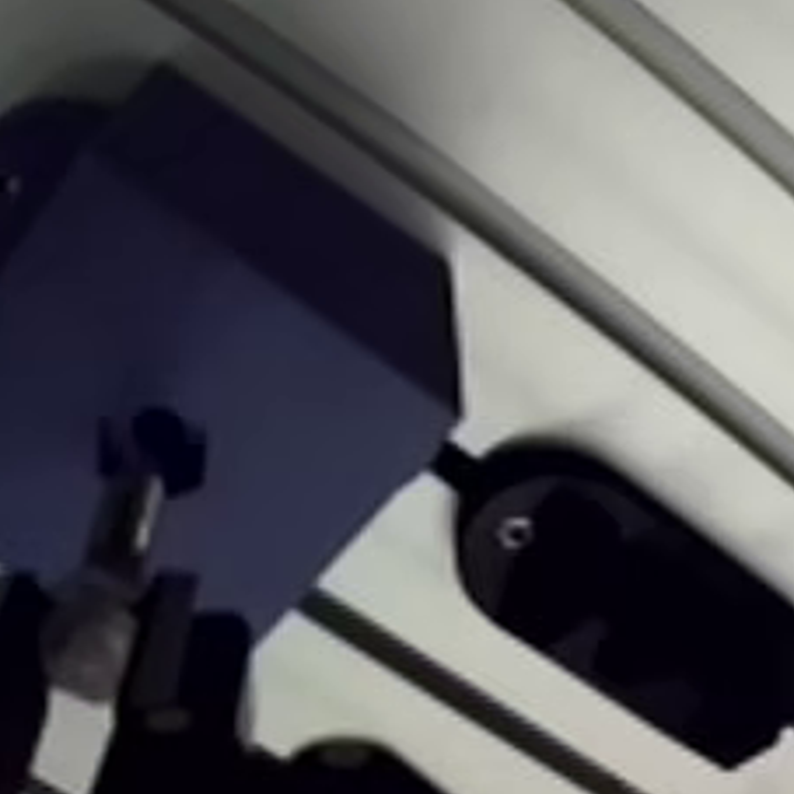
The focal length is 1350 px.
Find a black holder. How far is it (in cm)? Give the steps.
Pixel: (624, 592)
Opposite edges: (565, 666), (675, 513)
Size in pixels = √((675 - 565)² + (666 - 513)²) = 188 px
True size ≈ 4.5 cm
Depth = focal length · true size / size in pixels = 1350 · 4.5 / 188 = 32.3 cm
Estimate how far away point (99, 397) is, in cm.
21.9
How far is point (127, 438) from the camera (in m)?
0.222
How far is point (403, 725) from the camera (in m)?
0.341
